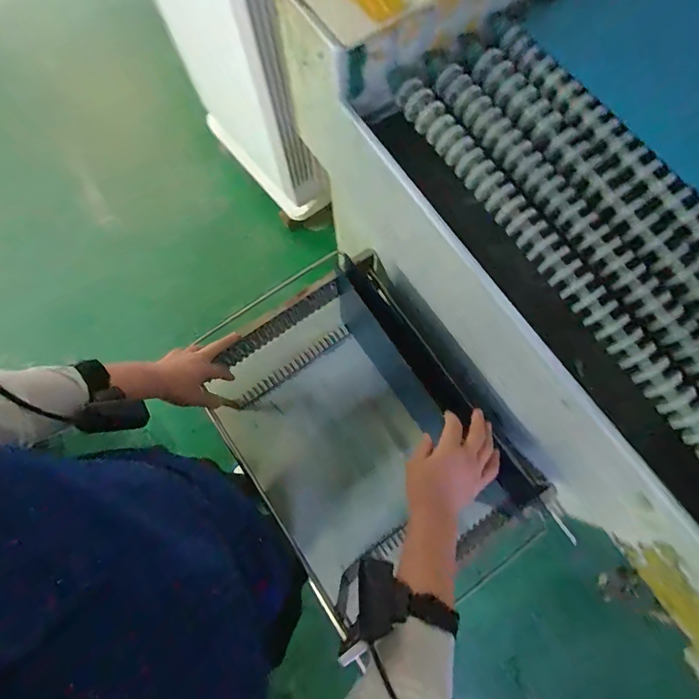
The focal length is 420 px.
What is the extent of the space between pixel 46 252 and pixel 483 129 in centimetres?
186.0

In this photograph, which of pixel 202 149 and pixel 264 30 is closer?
pixel 264 30

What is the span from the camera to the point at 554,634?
941mm

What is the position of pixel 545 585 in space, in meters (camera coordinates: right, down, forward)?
(0.489, 0.587, 1.039)

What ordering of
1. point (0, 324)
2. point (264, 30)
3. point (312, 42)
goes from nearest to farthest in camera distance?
point (312, 42) → point (264, 30) → point (0, 324)

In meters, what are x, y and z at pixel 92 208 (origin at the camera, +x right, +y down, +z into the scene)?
(-1.115, -0.610, 1.810)

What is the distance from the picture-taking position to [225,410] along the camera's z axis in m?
0.94

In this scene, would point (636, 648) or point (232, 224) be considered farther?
point (232, 224)

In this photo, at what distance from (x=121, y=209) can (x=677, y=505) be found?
2.05m

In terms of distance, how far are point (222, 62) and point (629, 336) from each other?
1937 mm

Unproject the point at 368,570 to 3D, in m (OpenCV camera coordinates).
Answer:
(0.021, 0.243, 0.461)

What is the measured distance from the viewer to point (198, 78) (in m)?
1.82

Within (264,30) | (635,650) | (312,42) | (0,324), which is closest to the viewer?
(312,42)

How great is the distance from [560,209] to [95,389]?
600mm

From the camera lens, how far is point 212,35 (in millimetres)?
1841

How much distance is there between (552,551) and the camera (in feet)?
3.51

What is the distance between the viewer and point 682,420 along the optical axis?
453 millimetres

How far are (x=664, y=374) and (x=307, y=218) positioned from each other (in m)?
1.43

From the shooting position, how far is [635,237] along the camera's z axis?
0.51 m

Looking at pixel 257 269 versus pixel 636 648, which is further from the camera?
pixel 257 269

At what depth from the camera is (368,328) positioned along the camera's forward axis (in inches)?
37.85

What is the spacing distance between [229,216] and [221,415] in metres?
1.10

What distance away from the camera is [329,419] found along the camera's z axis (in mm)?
929
